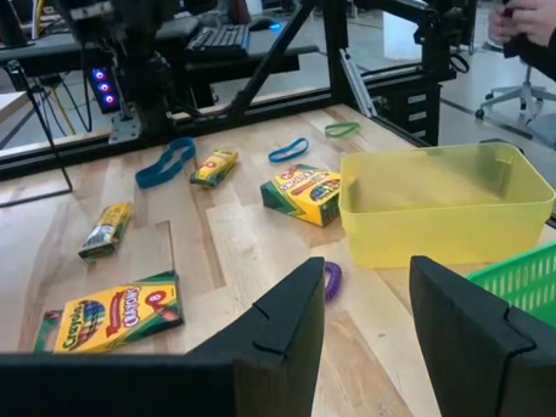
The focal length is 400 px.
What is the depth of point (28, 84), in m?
1.014
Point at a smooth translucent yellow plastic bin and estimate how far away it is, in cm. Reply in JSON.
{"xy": [420, 218], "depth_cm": 33.3}
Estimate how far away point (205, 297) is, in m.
0.361
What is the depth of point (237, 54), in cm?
106.0
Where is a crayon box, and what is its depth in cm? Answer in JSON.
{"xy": [301, 192], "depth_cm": 45.8}
